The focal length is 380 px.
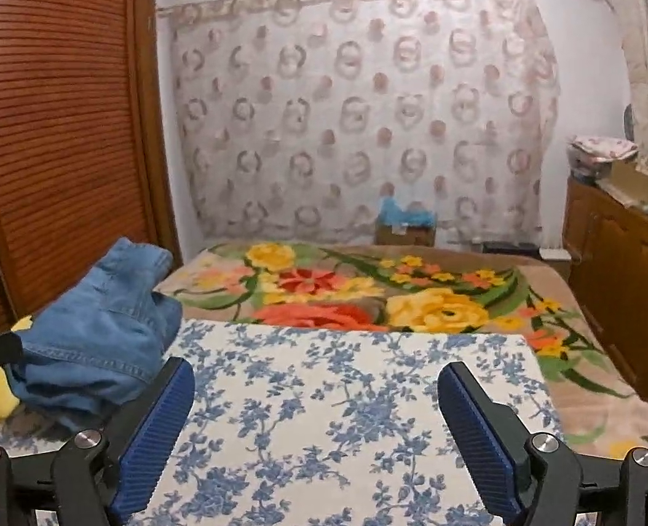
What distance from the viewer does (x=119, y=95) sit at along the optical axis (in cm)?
110.7

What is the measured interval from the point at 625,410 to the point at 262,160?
2.106 metres

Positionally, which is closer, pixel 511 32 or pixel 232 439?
pixel 232 439

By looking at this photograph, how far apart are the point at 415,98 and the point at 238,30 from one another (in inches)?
43.54

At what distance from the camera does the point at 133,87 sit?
116.5 centimetres

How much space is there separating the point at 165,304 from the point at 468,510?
482 mm

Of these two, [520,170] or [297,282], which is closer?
[297,282]

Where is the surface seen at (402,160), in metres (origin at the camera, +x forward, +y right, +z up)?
(2.049, 0.442, 0.575)

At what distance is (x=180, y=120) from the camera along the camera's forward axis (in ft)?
7.028

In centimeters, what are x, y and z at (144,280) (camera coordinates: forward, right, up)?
(45.6, -23.5, -2.3)

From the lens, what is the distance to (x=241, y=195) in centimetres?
227.8

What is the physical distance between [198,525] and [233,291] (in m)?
0.989

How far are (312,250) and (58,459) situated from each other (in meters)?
1.493

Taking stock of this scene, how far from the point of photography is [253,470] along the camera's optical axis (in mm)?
323

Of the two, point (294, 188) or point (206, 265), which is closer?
point (206, 265)

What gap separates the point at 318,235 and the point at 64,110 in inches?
64.37

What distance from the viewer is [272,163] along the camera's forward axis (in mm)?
2170

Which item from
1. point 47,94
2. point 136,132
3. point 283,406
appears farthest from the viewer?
point 136,132

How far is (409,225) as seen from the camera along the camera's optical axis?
199.1 centimetres

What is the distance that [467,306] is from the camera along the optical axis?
1103mm

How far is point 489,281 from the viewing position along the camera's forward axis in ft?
4.087

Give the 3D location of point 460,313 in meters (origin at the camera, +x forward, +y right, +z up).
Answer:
(1.065, 0.403, -0.150)

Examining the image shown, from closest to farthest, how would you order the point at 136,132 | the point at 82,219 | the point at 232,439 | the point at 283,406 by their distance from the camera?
1. the point at 232,439
2. the point at 283,406
3. the point at 82,219
4. the point at 136,132
